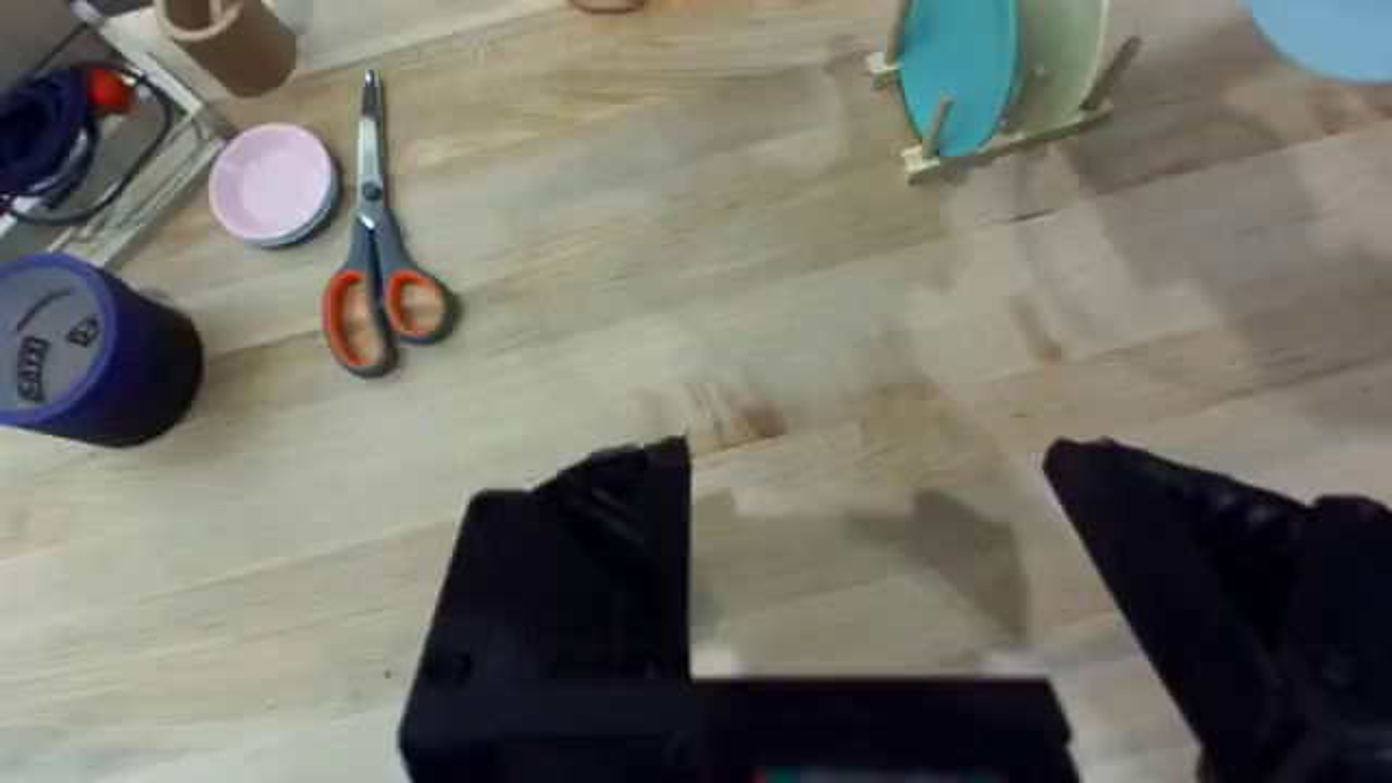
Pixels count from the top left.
**Can the hand, opened 4.1cm, get around the pink dish? True or false?**
false

**Work out how far the pink dish near (272,170) is from the plate near (960,44). Roughly is fine.**
approx 42cm

**Checking: how far is the plate near (960,44) from my camera right now? Roughly is fine.**
The camera is 42cm from the plate near (960,44).

